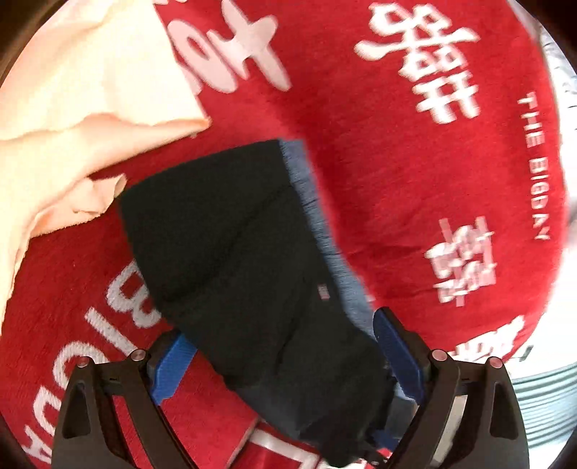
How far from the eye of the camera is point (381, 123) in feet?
0.74

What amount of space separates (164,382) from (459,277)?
0.43m

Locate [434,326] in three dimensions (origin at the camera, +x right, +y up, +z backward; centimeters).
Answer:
(31.0, -17.4, -38.1)

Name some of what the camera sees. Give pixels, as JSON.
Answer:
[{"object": "peach cloth", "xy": [79, 90]}]

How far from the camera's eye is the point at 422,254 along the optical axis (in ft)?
1.00

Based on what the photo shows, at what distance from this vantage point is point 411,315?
38.6 centimetres

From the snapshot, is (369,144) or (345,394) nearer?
(345,394)

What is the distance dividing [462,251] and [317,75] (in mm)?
345

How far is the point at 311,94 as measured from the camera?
9.07 inches

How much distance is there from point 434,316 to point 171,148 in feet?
1.61

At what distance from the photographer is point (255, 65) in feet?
0.72

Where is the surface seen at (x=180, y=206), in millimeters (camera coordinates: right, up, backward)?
(-56, 20, -103)

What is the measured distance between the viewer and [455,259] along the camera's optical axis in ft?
0.97

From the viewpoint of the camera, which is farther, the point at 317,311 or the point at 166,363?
the point at 317,311

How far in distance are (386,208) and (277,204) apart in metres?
0.20

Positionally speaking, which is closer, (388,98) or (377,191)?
(388,98)

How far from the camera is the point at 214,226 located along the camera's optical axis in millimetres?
117

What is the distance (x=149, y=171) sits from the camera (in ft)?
0.36
